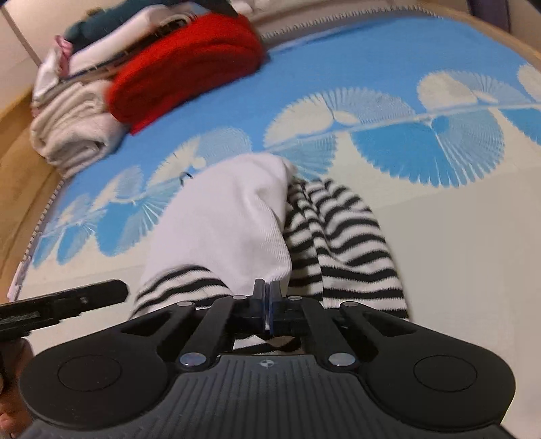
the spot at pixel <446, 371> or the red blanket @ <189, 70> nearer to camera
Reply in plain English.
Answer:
For the spot at pixel <446, 371> versus the red blanket @ <189, 70>, closer to the camera is the spot at pixel <446, 371>.
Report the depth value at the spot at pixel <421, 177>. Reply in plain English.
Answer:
From the look of it, the spot at pixel <421, 177> is 274 millimeters from the camera.
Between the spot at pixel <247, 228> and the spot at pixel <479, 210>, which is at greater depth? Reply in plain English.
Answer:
Of the two, the spot at pixel <247, 228> and the spot at pixel <479, 210>, the farther is the spot at pixel <479, 210>.
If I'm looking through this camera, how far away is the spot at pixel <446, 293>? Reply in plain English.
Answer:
The distance from the camera to the spot at pixel <446, 293> is 197 millimeters.
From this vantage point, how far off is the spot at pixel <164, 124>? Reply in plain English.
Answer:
In this image, the depth of the spot at pixel <164, 124> is roughly 760 millimeters.
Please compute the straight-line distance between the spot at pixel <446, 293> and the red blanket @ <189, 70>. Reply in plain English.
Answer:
Between the spot at pixel <446, 293> and the red blanket @ <189, 70>, the distance is 861 millimeters.
